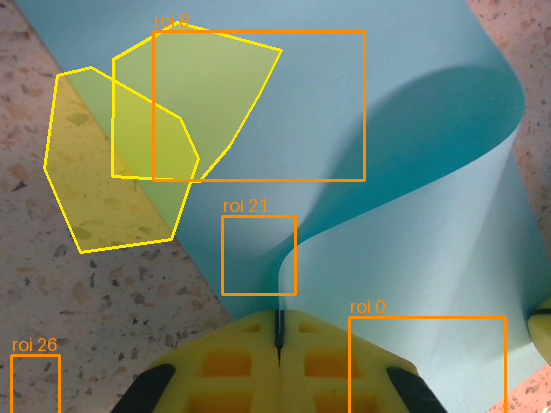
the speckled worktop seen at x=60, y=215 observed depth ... 7.7 centimetres.
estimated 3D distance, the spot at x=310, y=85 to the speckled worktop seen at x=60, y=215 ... 6.8 centimetres.
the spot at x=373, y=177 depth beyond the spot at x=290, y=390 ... 3.9 centimetres.
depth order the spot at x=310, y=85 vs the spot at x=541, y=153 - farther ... The spot at x=541, y=153.
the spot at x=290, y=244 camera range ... 9.2 centimetres.
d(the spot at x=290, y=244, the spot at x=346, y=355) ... 3.2 centimetres.
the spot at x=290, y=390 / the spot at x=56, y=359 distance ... 6.3 centimetres.
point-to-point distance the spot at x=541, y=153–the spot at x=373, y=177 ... 6.0 centimetres.
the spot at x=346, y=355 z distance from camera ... 6.9 centimetres.
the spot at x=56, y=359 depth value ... 8.2 centimetres.
